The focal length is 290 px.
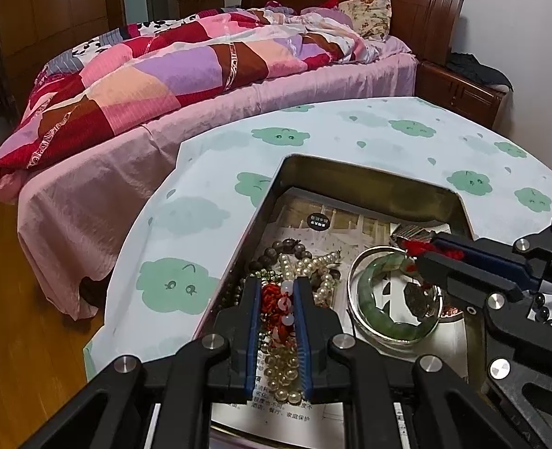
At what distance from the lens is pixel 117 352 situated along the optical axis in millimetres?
151

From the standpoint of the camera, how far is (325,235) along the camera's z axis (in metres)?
0.227

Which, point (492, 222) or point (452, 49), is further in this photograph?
point (452, 49)

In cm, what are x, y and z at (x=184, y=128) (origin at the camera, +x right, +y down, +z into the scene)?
(-25.1, -26.0, 72.9)

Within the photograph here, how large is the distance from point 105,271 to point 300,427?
2.640ft

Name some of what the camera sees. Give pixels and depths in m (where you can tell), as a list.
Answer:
- metal tin (370, 183): 0.227 m
- tabletop (365, 132): 0.347 m
- green bangle (368, 301)

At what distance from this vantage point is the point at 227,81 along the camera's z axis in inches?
32.20

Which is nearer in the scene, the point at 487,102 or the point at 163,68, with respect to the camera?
the point at 163,68

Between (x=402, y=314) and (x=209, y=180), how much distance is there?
0.205 meters

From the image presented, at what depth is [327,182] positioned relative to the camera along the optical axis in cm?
24.0

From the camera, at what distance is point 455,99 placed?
1.270m

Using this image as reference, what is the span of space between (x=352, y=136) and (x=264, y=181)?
144mm

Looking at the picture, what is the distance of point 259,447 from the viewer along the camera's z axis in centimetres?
8.0

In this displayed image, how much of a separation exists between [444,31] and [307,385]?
1.915 meters

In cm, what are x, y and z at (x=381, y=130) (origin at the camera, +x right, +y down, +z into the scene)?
(14.2, -12.5, 35.3)

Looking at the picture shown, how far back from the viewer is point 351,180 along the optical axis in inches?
9.09

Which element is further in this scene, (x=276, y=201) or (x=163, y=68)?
(x=163, y=68)

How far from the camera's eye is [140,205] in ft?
2.404
